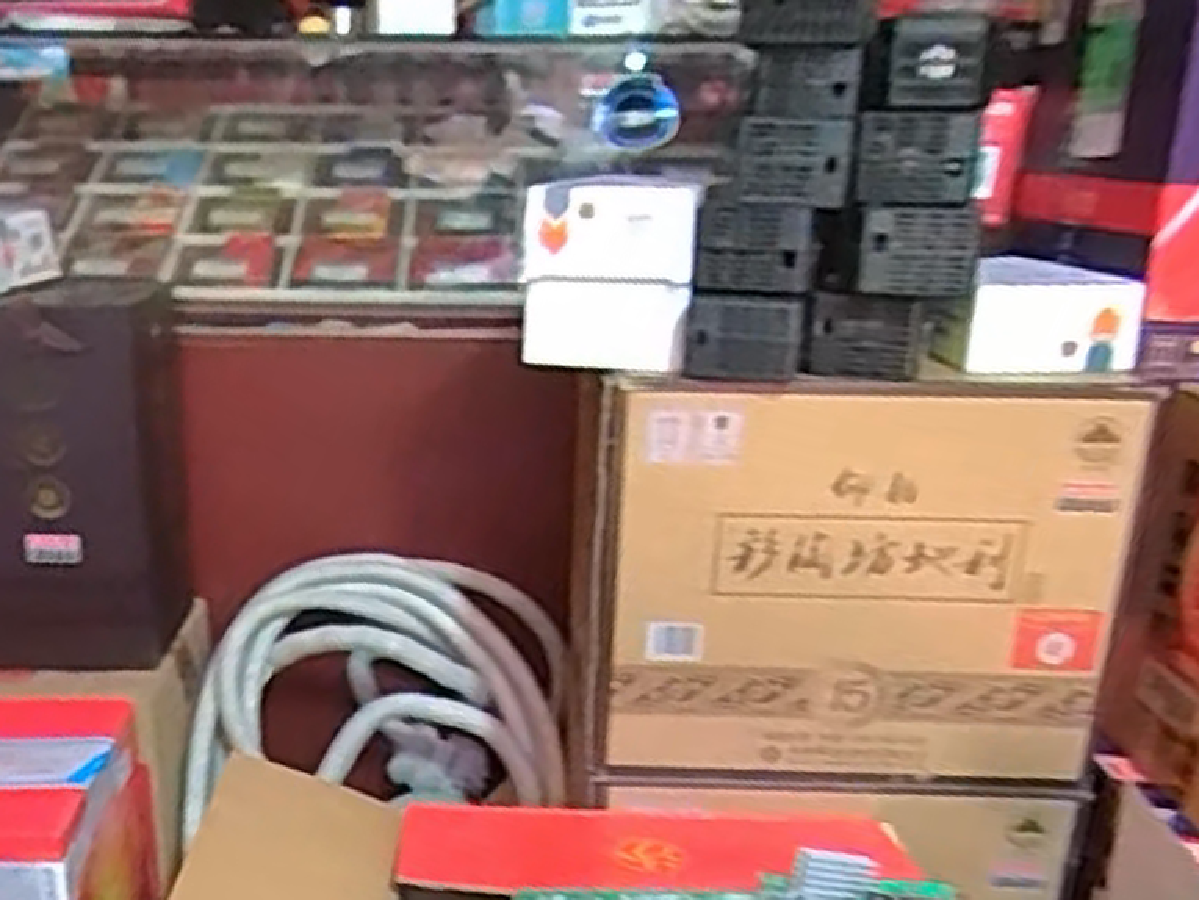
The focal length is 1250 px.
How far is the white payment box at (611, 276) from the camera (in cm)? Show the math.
Opposite edges: (611, 177), (611, 373)
Physical size ≈ 14.2 cm
Size in pixels = 373 - 177 = 196 px
Depth = focal length × physical size / size in pixels = 1250 × 14.2 / 196 = 90.6 cm
